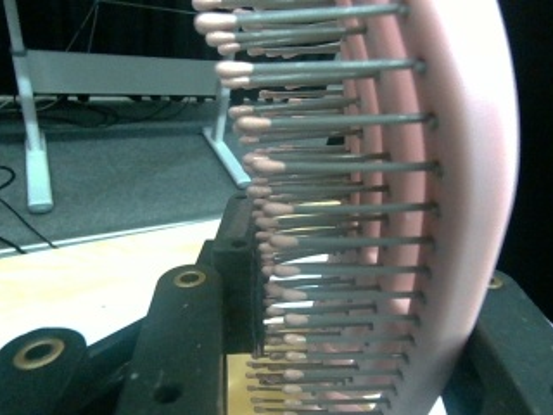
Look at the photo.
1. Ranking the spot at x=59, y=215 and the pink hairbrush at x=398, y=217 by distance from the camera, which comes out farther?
The spot at x=59, y=215
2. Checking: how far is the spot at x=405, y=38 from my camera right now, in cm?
Around 5.1 centimetres
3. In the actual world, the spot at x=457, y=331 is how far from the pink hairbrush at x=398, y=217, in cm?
Around 2.2 centimetres
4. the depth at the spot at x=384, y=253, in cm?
Around 6.4 centimetres
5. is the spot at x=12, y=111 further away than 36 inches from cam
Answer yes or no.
Yes
